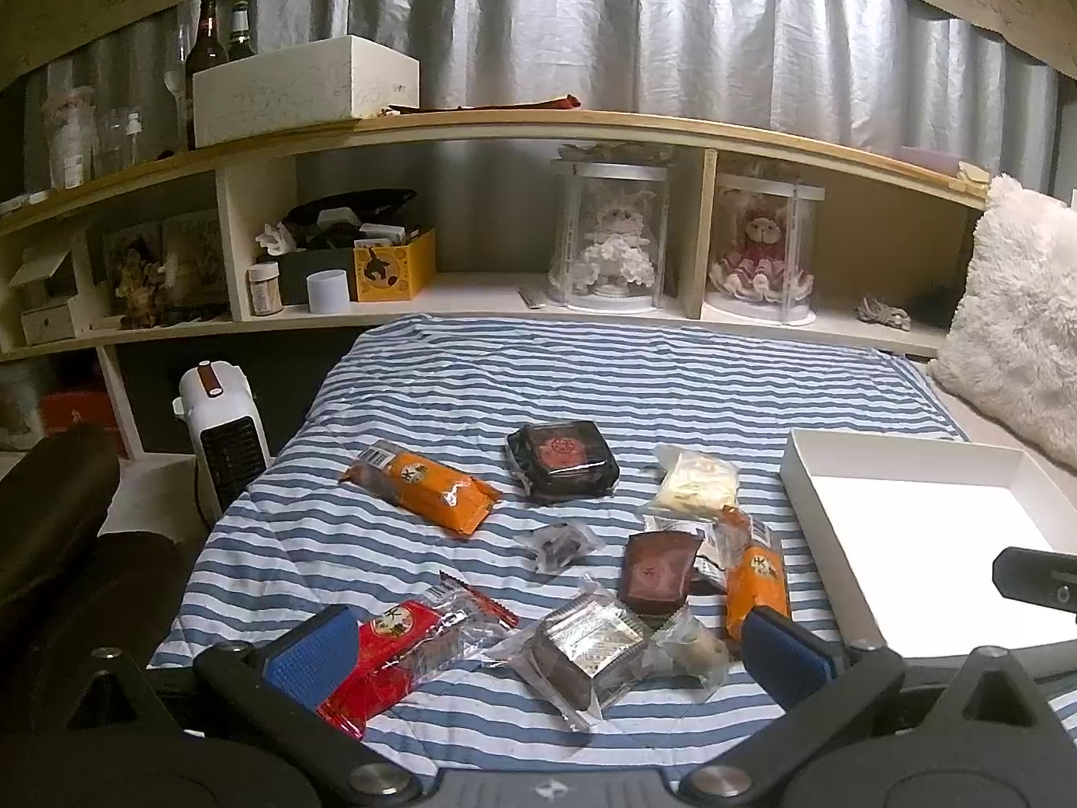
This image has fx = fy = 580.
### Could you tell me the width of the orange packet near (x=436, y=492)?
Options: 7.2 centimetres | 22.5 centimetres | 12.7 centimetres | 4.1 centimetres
4.1 centimetres

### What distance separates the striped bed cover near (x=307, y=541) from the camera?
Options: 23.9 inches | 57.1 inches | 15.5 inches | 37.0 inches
15.5 inches

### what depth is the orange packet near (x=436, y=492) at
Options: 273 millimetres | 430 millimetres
430 millimetres

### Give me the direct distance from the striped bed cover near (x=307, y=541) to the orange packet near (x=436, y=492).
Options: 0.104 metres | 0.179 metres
0.104 metres

